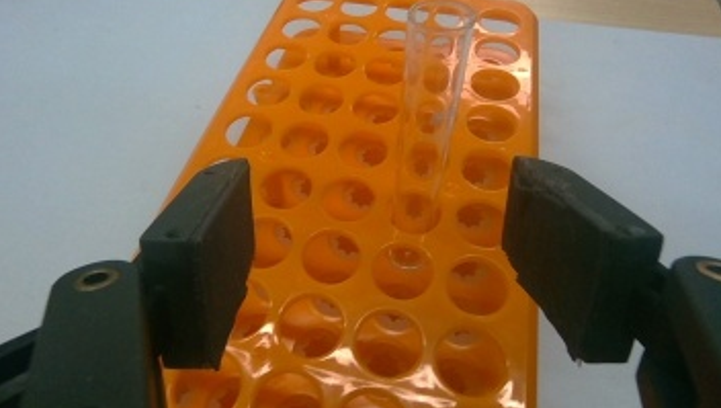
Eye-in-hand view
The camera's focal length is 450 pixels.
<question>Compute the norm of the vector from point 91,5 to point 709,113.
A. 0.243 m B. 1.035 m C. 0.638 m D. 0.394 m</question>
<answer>D</answer>
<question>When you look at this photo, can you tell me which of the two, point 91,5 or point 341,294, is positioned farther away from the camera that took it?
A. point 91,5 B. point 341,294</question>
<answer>A</answer>
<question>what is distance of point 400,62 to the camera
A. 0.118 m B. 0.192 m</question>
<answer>B</answer>
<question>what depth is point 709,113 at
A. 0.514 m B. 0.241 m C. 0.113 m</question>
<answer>B</answer>
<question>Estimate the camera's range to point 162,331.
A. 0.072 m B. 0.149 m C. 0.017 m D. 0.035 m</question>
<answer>A</answer>
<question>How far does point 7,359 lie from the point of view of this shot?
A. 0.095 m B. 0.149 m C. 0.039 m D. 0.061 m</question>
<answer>D</answer>
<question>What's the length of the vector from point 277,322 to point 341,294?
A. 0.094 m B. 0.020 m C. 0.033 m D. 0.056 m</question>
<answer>B</answer>
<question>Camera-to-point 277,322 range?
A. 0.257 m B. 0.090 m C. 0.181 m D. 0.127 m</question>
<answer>D</answer>
